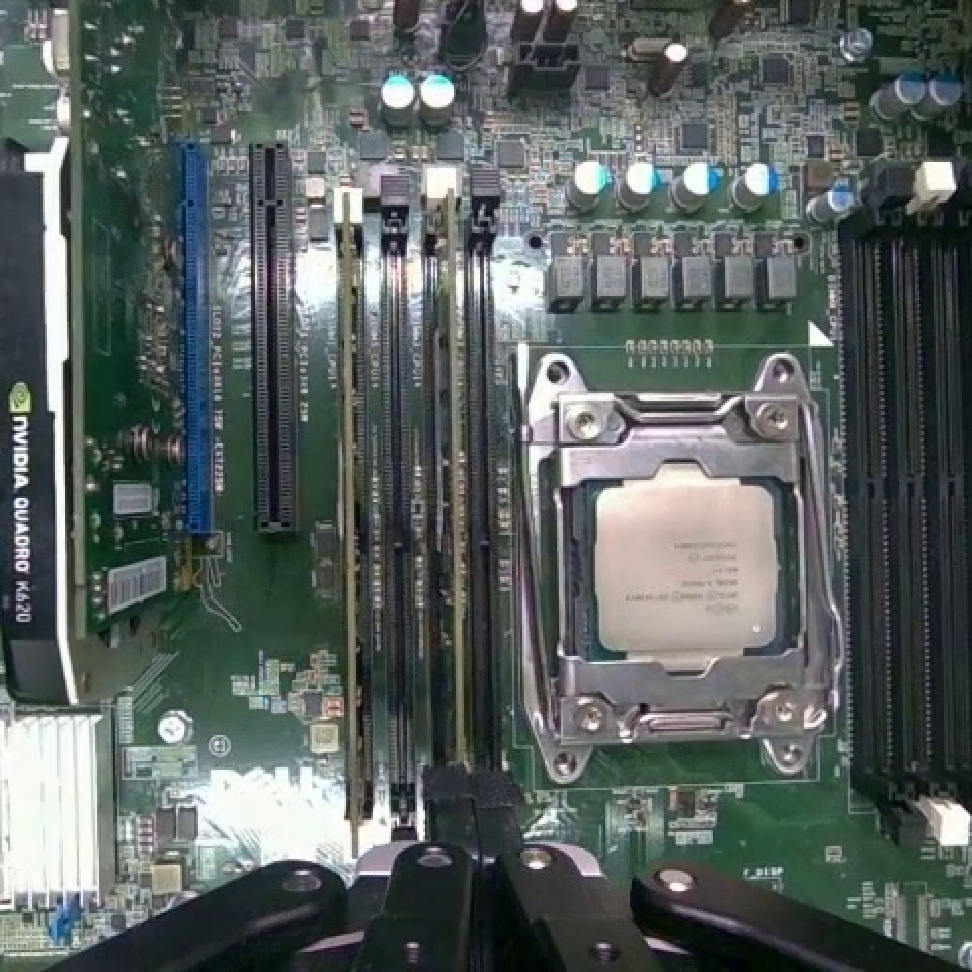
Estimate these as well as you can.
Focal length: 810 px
(1) Is it false or true that the graphics card at <25, 408> lies on the side of the processor opposite the right?
Solution: True
(2) The graphics card at <25, 408> is not as close as the processor to which side edge of the photo, right or left?
Solution: Right
(3) Suppose a leash fixed at the camera lets a toy go as far as the graphics card at <25, 408> at most. Could the toy get to the processor?
Solution: No
(4) If you set aside whichever of the graphics card at <25, 408> and the processor is farther from the camera, is the graphics card at <25, 408> what remains?
Solution: Yes
